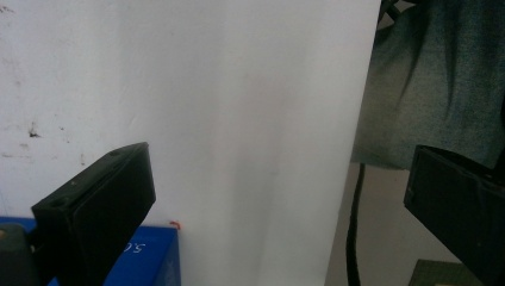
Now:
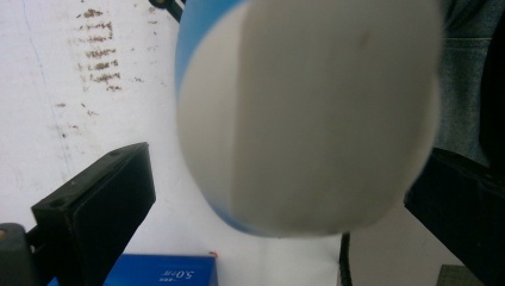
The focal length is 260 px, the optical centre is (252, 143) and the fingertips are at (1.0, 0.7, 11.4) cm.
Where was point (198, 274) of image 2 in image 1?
[150, 248]
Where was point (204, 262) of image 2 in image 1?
[160, 234]
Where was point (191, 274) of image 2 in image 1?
[141, 247]
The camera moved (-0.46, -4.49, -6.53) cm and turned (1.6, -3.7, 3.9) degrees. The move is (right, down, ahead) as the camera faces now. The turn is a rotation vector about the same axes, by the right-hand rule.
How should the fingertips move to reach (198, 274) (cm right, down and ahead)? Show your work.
In image 1: (150, 248)
Lens distortion: small
With the camera's turn undone = (150, 248) rotated by (-1.6, 3.7, -3.9) degrees = (175, 260)
Parallax in x = 175 - 198 = -23 px
Pixels from centre = 175 - 252 = -77 px
Depth = (focal length × move right - pixels from centre × move ahead) / parallax = (260 × (-0.46) - (-77) × (-6.53)) / (-23) = (-119.6 - 502.81) / (-23) = -622.41 / (-23) = 27.1 cm
Right of the camera ≈ -5.7 cm
Down from the camera ≈ 13.8 cm
From the fingertips = (right, down, depth) - fingertips = (-5.7, 13.8, 27.1) - (1.0, 0.7, 11.4) = (-6.7, 13.1, 15.7) cm
Is that point where the fingertips would close? no
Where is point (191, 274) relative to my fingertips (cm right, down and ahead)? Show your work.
In image 1: (141, 247)
Lens distortion: small
With the camera's turn undone = (141, 247) rotated by (-1.6, 3.7, -3.9) degrees = (167, 260)
Parallax in x = 167 - 191 = -24 px
Pixels from centre = 167 - 252 = -85 px
Depth = (focal length × move right - pixels from centre × move ahead) / parallax = (260 × (-0.46) - (-85) × (-6.53)) / (-24) = (-119.6 - 555.05) / (-24) = -674.65 / (-24) = 28.1 cm
Right of the camera ≈ -6.7 cm
Down from the camera ≈ 14.3 cm
From the fingertips = (right, down, depth) - fingertips = (-6.7, 14.3, 28.1) - (1.0, 0.7, 11.4) = (-7.7, 13.6, 16.7) cm
Is that point where the fingertips would close? no
